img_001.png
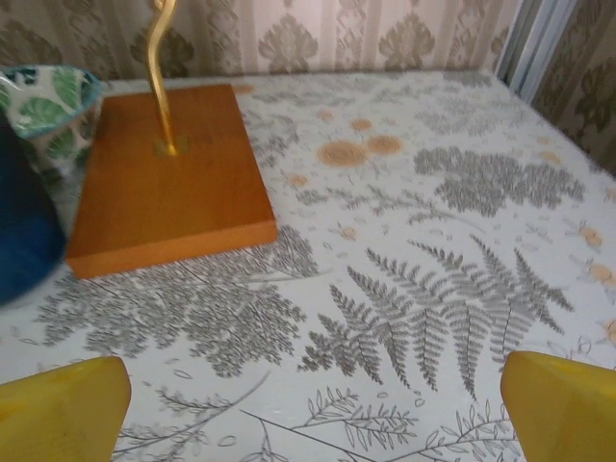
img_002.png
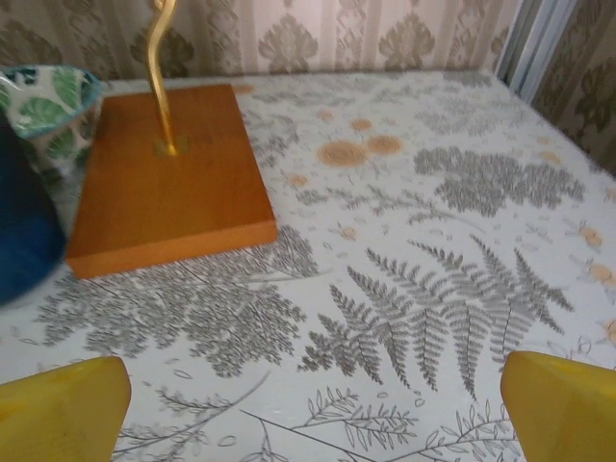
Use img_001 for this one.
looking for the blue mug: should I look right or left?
Left.

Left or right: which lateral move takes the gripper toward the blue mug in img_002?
Left.

